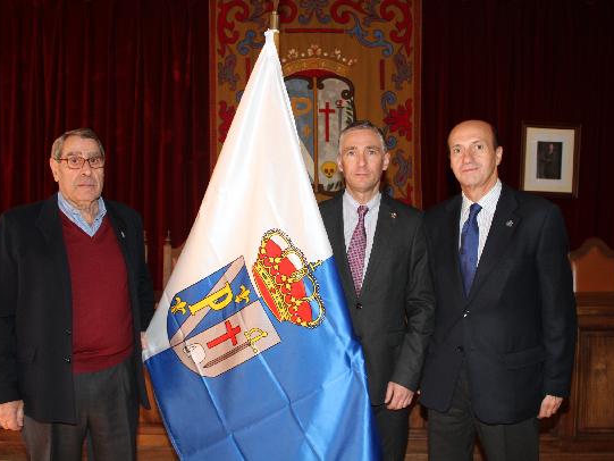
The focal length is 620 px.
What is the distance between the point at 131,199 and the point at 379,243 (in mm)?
3566

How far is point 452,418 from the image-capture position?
2029mm

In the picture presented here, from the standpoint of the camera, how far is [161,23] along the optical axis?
16.6 ft

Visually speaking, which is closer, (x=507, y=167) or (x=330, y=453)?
(x=330, y=453)

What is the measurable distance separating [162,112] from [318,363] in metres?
3.75

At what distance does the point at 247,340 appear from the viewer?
72.5 inches

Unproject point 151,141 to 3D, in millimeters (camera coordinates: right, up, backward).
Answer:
(-1275, 731, -5148)

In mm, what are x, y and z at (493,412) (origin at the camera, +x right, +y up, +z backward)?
(580, -568, -1938)

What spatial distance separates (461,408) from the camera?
6.64 ft

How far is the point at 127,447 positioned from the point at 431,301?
1088 mm

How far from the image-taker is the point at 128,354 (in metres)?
2.03

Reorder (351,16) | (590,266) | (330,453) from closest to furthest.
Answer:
(330,453), (590,266), (351,16)

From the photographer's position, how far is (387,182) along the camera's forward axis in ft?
16.5

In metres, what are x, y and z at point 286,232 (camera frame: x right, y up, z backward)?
(-0.06, -0.01, -1.86)

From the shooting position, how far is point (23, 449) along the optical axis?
122 inches

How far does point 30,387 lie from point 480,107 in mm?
4310

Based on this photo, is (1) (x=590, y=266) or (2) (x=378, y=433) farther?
(1) (x=590, y=266)

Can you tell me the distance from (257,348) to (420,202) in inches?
137

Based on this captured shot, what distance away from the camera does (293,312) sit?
6.01 ft

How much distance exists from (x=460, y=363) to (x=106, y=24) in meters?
4.23

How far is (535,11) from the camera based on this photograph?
5.16 m

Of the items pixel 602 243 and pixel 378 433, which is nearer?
pixel 378 433

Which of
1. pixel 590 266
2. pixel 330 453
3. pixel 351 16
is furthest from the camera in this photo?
pixel 351 16
